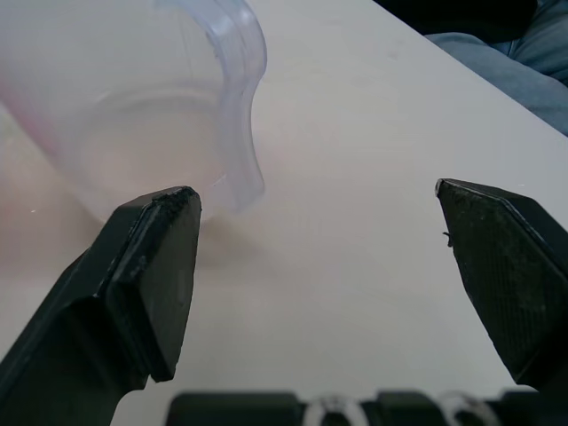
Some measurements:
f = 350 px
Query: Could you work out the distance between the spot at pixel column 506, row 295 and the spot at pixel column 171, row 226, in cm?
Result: Approximately 6.9 centimeters.
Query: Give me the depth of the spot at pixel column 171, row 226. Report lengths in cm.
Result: Looks like 7.2 centimeters.
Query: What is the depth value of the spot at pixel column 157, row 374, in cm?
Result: The spot at pixel column 157, row 374 sits about 6.9 centimeters away.
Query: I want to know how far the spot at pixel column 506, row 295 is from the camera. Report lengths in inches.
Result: Approximately 2.7 inches.
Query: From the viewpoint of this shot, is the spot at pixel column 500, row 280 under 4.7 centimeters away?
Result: no
